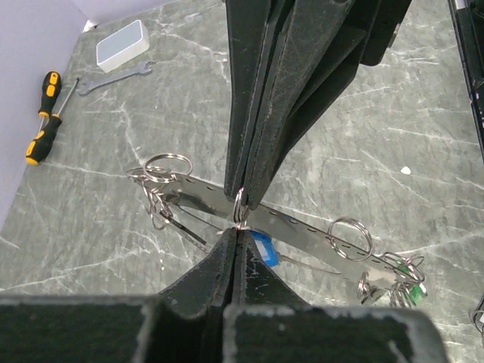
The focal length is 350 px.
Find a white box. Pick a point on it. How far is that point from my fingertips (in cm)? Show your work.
Where the fingertips would meet: at (239, 237), depth ~ 14.9 cm
White box: at (122, 44), depth ~ 64.9 cm
Ahead = object depth - fingertip depth = 64.9 - 14.9 = 50.0 cm
Right of the fingertips ~ -24.0 cm
Down from the fingertips ~ -30.1 cm
Straight-line distance = sqrt(ahead**2 + right**2 + down**2) = sqrt(50.0**2 + (-24.0)**2 + (-30.1)**2) = 63.1 cm
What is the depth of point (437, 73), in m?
0.407
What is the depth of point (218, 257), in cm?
10.9
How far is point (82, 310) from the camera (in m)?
0.034
